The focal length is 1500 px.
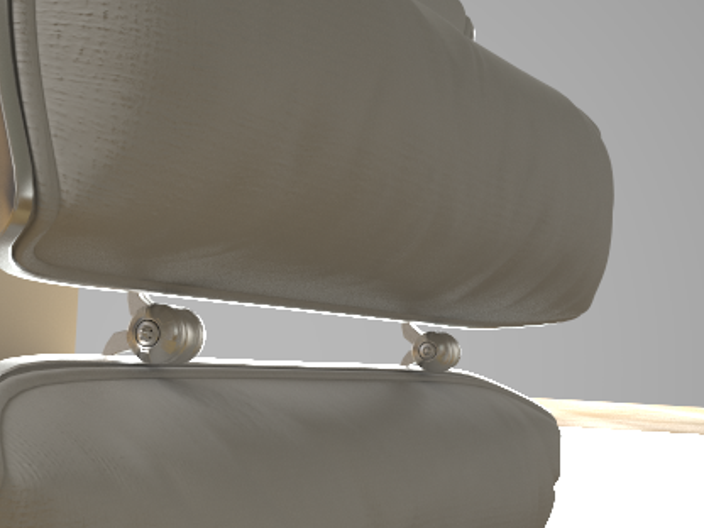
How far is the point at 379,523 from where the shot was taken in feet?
1.87

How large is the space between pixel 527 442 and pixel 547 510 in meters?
0.04

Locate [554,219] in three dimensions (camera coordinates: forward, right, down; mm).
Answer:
(685, 90, -20)

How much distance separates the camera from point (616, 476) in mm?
2113

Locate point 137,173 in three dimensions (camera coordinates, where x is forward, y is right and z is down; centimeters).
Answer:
(37, -5, -2)

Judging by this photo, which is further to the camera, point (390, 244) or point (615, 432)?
point (615, 432)

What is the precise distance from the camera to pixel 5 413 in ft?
1.29

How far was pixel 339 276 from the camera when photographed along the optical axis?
1.78 feet

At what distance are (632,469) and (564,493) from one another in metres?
0.51

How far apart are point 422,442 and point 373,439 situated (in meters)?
0.05

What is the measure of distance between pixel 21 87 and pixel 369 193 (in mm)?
149

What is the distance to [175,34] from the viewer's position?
1.24ft

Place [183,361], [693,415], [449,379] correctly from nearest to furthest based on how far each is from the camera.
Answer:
[183,361], [449,379], [693,415]

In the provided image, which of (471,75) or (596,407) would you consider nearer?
(471,75)

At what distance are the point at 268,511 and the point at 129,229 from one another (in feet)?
0.43

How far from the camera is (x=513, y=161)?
0.63 m

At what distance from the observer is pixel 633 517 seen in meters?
1.56

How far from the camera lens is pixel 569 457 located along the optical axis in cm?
246

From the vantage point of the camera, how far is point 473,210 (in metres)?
0.59

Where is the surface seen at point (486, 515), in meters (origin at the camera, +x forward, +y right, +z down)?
(0.69, 0.06, 0.11)

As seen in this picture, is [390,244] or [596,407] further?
[596,407]

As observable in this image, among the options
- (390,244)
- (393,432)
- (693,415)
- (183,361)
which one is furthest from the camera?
(693,415)

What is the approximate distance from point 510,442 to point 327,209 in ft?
1.06
